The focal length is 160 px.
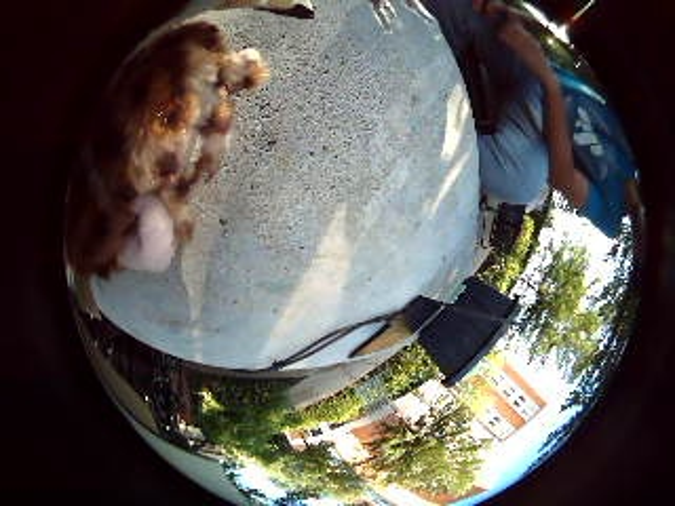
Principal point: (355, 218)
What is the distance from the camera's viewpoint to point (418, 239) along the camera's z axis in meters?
0.223

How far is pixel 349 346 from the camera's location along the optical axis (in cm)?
31.7

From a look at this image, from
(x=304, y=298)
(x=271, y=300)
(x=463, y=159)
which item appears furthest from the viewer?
(x=463, y=159)

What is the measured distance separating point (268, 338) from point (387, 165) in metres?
0.249

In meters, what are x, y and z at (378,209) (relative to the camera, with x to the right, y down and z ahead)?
(0.027, -0.022, 0.155)

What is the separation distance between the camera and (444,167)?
0.594 feet

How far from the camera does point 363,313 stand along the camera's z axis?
0.808 ft

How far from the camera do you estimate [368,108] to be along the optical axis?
0.102 meters

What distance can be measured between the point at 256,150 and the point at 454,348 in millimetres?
864

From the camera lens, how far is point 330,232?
13.9 centimetres

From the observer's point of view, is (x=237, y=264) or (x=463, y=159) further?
(x=463, y=159)

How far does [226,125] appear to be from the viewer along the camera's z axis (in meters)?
0.065

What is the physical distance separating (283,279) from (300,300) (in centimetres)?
4.0

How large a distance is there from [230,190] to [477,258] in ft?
10.791

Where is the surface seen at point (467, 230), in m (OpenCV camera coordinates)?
(0.285, -0.005, 0.339)

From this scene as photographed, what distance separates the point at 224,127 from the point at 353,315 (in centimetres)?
26.6

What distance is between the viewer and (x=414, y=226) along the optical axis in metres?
0.201

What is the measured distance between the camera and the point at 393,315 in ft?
0.967

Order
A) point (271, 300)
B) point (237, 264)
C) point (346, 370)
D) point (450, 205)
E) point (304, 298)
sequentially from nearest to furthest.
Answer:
point (237, 264)
point (271, 300)
point (304, 298)
point (450, 205)
point (346, 370)

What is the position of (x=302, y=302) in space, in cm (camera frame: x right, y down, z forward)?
(-5.5, 7.8, 16.5)

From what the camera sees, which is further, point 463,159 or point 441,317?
point 441,317

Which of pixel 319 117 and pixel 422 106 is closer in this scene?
pixel 319 117

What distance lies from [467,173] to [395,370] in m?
4.603
